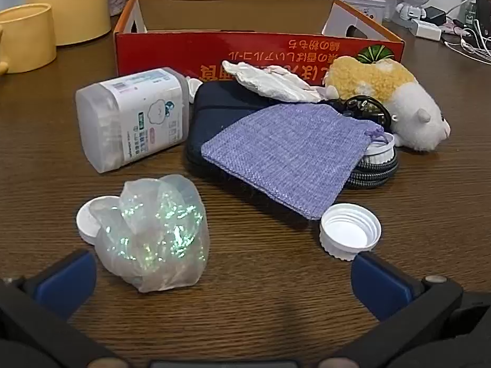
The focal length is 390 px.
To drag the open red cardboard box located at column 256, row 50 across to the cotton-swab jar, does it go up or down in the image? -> Down
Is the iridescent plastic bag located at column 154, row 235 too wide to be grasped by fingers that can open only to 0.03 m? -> Yes
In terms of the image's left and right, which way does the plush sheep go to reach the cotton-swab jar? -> Left
